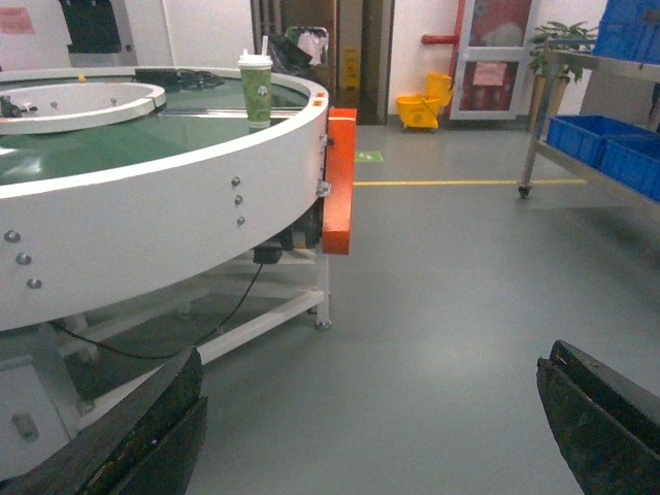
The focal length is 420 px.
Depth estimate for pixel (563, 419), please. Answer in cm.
~10cm
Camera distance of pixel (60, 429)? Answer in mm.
~941mm
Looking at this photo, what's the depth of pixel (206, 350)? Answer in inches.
~51in
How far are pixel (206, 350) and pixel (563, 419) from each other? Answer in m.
~1.31m
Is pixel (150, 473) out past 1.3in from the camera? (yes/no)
yes
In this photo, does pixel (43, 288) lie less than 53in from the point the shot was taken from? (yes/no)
yes
